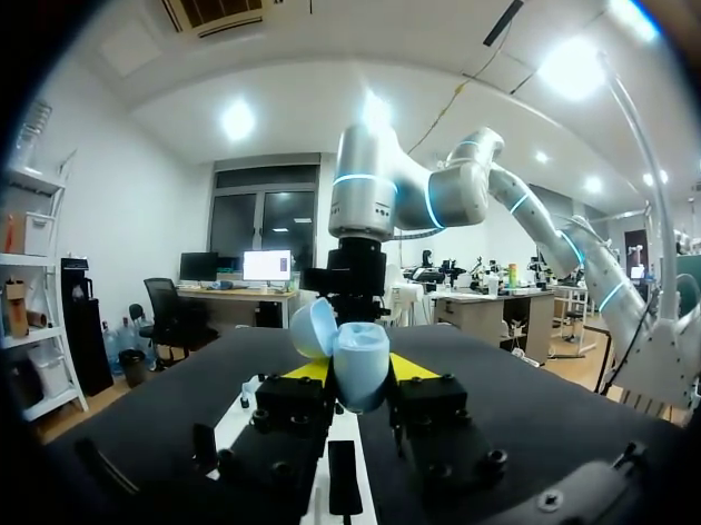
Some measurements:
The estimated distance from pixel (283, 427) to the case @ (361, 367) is four centimetres.
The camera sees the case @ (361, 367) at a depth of nine centimetres.
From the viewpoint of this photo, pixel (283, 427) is six centimetres away.
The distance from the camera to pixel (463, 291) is one hundred seventy-five centimetres.
